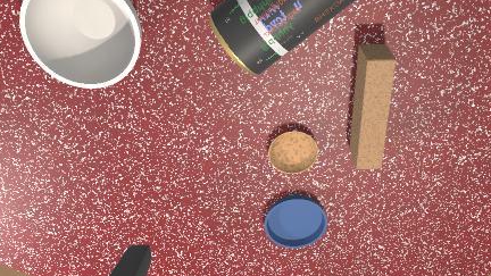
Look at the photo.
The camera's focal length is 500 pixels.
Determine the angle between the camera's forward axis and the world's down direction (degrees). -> 29
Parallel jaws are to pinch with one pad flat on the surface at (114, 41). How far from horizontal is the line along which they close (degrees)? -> 53
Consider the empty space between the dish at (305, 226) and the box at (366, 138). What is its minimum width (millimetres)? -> 71
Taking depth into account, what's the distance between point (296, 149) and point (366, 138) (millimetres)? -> 82
